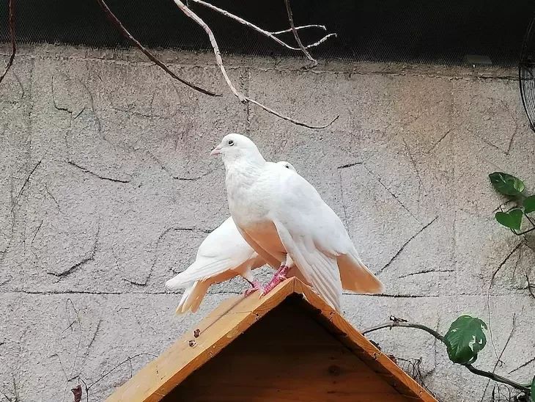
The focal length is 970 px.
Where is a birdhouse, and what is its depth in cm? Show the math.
Location: (272, 357)
Edge pixels: (109, 397), (428, 392)
Size in the image = √((428 − 109)² + (397 − 392)²) = 319 px
True size ≈ 46.0 cm
Depth = focal length × true size ÷ size in the image = 970 × 46.0 ÷ 319 = 139.9 cm
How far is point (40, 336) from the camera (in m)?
2.098
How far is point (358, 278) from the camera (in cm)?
165.7
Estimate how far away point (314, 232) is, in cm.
155.1
